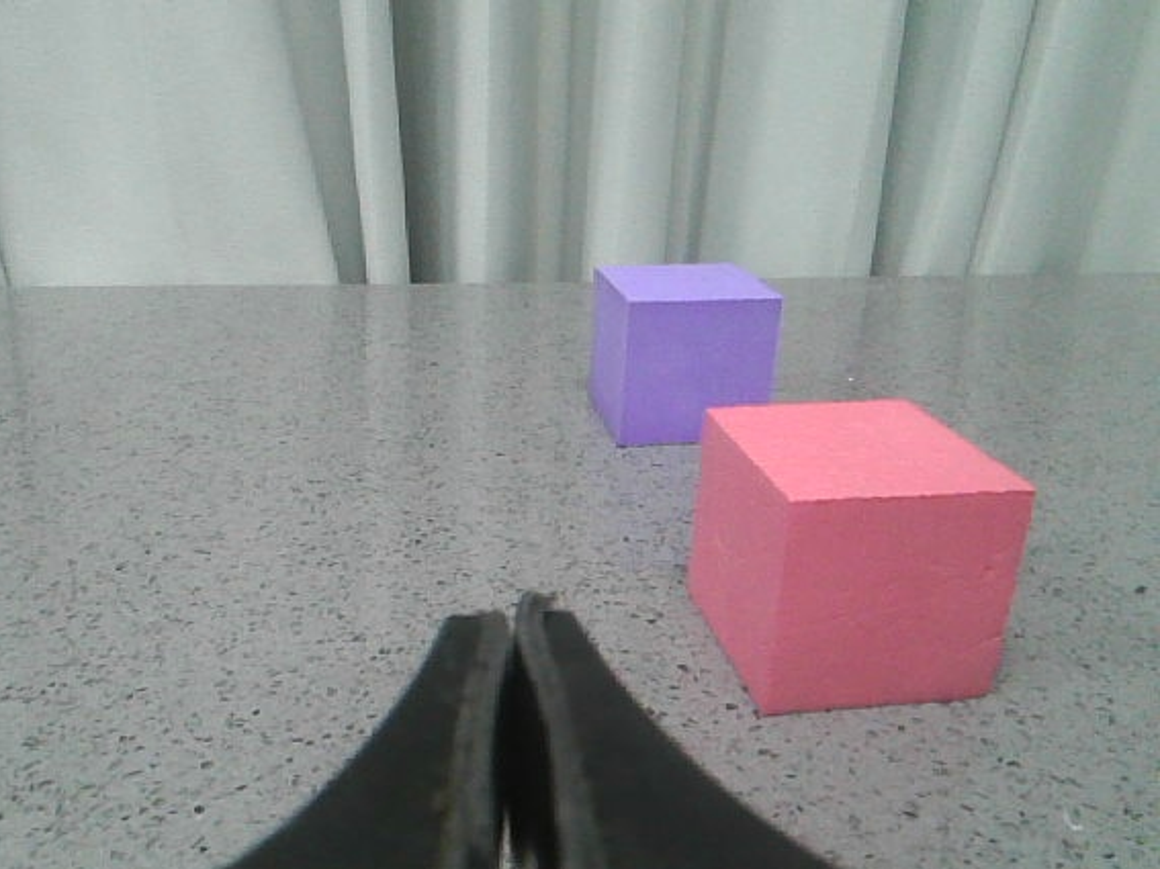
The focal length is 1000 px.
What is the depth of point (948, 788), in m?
0.224
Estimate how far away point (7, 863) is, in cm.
20.1
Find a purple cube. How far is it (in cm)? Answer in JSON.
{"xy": [682, 350], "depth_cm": 38.5}
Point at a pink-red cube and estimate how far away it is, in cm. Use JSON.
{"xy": [856, 553], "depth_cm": 23.1}
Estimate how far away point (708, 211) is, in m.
0.680
